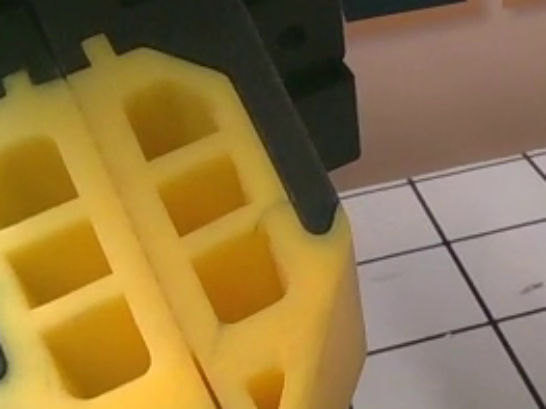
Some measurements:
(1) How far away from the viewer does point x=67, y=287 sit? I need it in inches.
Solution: Roughly 4.4 inches
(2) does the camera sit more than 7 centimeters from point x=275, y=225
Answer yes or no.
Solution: Yes
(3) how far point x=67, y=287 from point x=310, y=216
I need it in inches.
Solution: Roughly 1.3 inches
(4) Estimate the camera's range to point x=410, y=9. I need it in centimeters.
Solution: Roughly 68.9 centimeters
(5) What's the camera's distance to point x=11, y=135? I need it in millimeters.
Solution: Roughly 114 millimeters
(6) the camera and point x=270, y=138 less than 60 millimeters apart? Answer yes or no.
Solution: No
